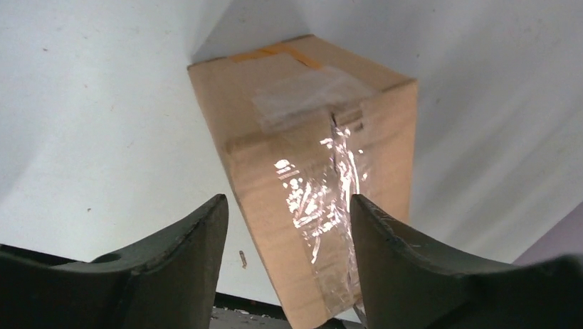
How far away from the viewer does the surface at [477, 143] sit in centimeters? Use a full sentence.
From where the picture was taken, the surface at [477, 143] is about 38.8 centimetres away.
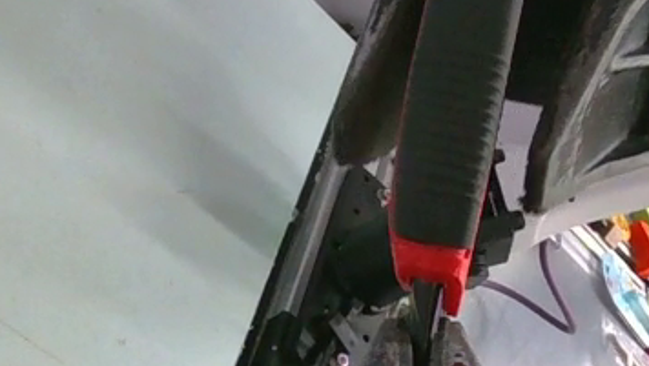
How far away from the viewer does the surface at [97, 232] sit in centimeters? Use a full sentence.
From where the picture was taken, the surface at [97, 232] is about 47.8 centimetres away.
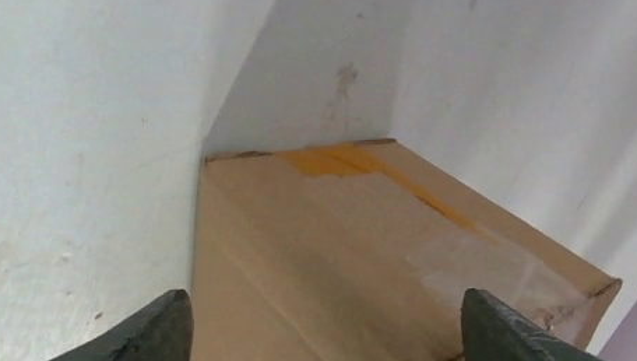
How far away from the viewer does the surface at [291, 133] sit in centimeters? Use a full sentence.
From where the picture was taken, the surface at [291, 133] is about 23.8 centimetres away.
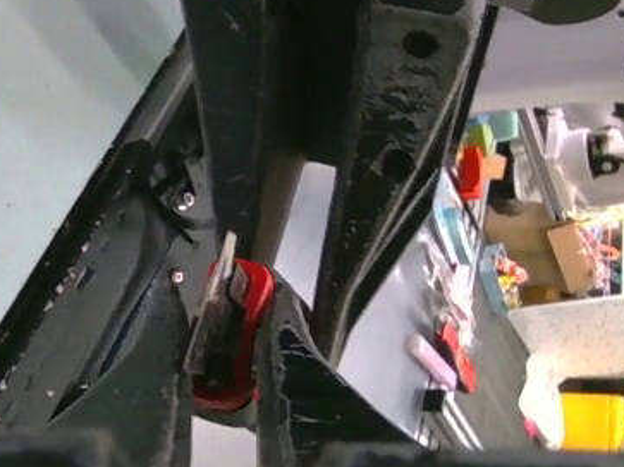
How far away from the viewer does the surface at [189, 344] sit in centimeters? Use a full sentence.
From where the picture was taken, the surface at [189, 344] is about 11.0 centimetres away.
